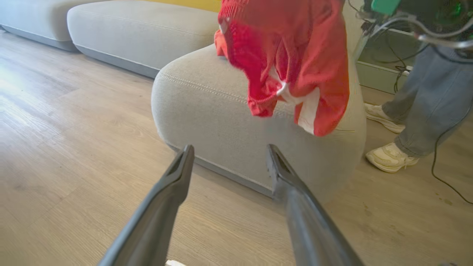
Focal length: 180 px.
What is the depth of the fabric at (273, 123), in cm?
44.9
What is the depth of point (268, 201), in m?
0.579
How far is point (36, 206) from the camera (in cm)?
48.5
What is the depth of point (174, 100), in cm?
46.9
